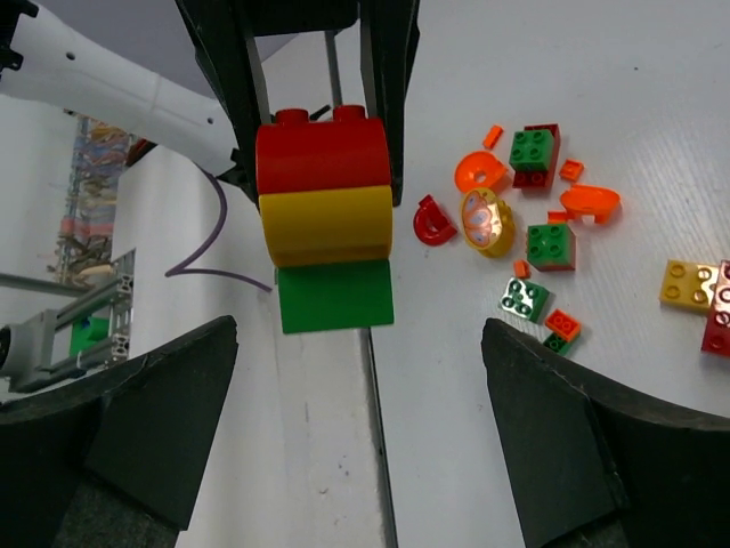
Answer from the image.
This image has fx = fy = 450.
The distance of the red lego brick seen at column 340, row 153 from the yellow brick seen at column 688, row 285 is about 323 millimeters.
